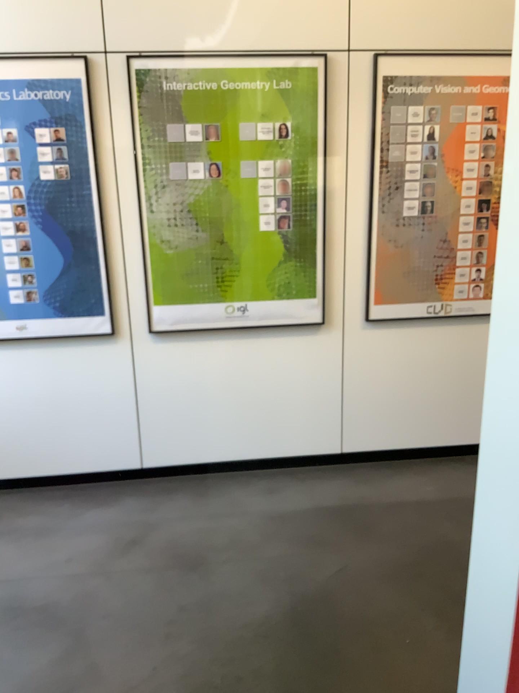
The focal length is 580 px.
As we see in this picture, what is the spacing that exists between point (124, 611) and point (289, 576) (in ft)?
2.19

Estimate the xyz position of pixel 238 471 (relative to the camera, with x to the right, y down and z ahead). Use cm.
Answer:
(-11, 72, 318)

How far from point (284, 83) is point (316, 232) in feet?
2.34

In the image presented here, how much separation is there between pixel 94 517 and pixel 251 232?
7.17ft

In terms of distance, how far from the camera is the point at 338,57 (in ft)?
9.00

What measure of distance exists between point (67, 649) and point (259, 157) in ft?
7.26

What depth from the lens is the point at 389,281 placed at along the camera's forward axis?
305 centimetres

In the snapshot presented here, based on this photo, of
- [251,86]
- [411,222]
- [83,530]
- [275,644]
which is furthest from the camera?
[411,222]

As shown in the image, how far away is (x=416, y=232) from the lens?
3000 millimetres

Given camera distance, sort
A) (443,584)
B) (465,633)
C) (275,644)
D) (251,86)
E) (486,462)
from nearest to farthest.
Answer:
(486,462), (465,633), (275,644), (443,584), (251,86)

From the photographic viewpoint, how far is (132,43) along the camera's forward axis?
104 inches

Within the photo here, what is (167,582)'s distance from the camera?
2375 millimetres

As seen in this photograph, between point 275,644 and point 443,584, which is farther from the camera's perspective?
point 443,584

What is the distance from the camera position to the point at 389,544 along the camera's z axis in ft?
8.55

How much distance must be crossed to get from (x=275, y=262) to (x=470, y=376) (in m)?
1.29

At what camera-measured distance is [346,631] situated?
213 cm

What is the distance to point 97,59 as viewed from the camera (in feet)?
8.59

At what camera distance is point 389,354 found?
318 cm

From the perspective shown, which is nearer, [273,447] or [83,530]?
[83,530]

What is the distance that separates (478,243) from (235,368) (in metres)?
1.44

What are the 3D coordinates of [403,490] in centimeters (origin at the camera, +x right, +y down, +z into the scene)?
(76, 79, 306)

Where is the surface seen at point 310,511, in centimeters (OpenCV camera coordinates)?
(26, 85, 288)

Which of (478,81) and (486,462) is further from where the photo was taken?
(478,81)
